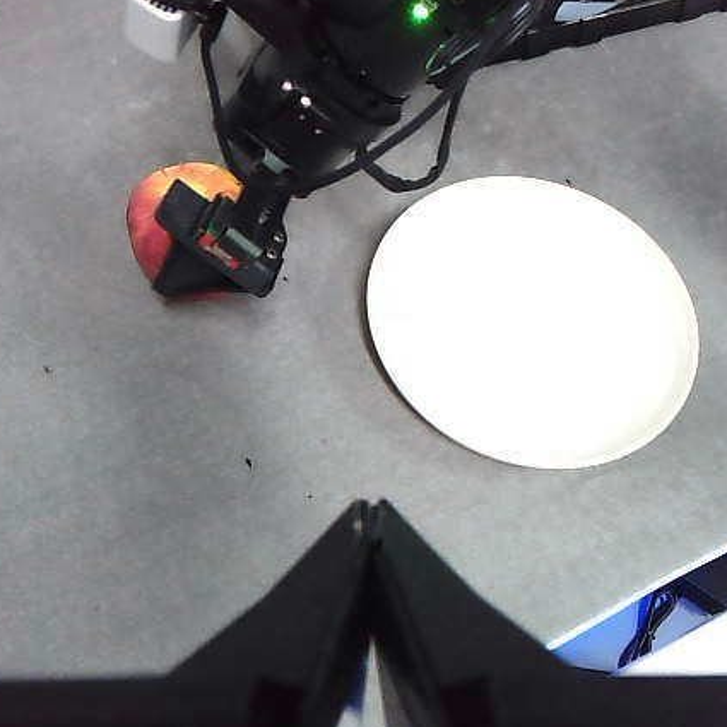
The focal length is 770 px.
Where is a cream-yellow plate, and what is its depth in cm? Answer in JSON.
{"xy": [532, 320], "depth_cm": 48.7}
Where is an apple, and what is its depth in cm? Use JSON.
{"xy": [146, 228], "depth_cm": 42.0}
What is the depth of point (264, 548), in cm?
40.6
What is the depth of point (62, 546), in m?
0.394
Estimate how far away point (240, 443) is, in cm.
43.1
